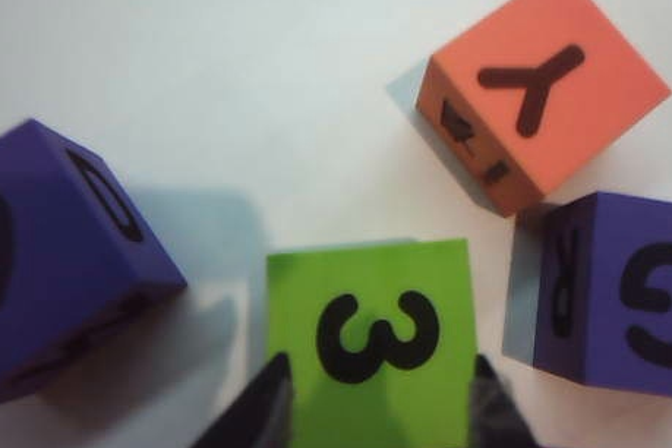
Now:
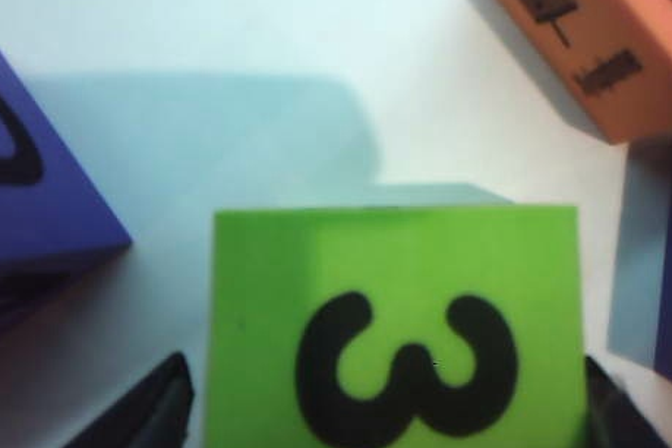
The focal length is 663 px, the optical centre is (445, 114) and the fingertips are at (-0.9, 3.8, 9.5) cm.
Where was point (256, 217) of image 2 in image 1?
[290, 256]
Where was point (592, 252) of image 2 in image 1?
[492, 287]
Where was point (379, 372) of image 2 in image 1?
[363, 337]
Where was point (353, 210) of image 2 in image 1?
[345, 249]
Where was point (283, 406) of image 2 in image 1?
[310, 360]
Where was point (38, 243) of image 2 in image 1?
[154, 275]
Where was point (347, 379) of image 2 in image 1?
[345, 342]
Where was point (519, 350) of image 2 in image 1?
[439, 319]
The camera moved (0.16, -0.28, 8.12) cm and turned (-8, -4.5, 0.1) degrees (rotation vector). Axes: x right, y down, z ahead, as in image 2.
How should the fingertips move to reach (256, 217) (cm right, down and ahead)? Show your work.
In image 1: (290, 256)
Lens distortion: small
Without the rotation = (290, 256) rotated by (8, 4.5, -0.1) degrees = (347, 160)
Parallax in x = 347 - 256 = 91 px
Pixels from centre = 347 - 445 = -98 px
Depth = (focal length * move right - pixels from centre * move ahead) / parallax = (663 * 0.16 - (-98) * 8.12) / 91 = (106.08 - (-795.76)) / 91 = 901.84 / 91 = 9.9 cm
Right of the camera = (x - centre x) * depth / focal length = (256 - 445) * 9.9 / 663 = -2.8 cm
Down from the camera = (y - centre y) * depth / focal length = (217 - 114) * 9.9 / 663 = 1.5 cm
Offset = (right, down, depth) - fingertips = (-2.8, 1.5, 9.9) - (-0.9, 3.8, 9.5) = (-1.9, -2.3, 0.4) cm
Between the fingers? maybe
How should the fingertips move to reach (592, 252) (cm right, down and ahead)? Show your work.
In image 1: (492, 287)
Lens distortion: small
Without the rotation = (492, 287) rotated by (8, 4.5, -0.1) degrees = (543, 192)
Parallax in y = 192 - 252 = -60 px
Pixels from centre = 192 - 114 = 78 px
Depth = (focal length * move down - pixels from centre * move ahead) / parallax = (663 * (-0.28) - 78 * 8.12) / (-60) = (-185.64 - 633.36) / (-60) = -819 / (-60) = 13.7 cm
Right of the camera = (x - centre x) * depth / focal length = (592 - 445) * 13.7 / 663 = 3.0 cm
Down from the camera = (y - centre y) * depth / focal length = (252 - 114) * 13.7 / 663 = 2.9 cm
Offset = (right, down, depth) - fingertips = (3.0, 2.9, 13.7) - (-0.9, 3.8, 9.5) = (3.9, -0.9, 4.2) cm
Between the fingers? no
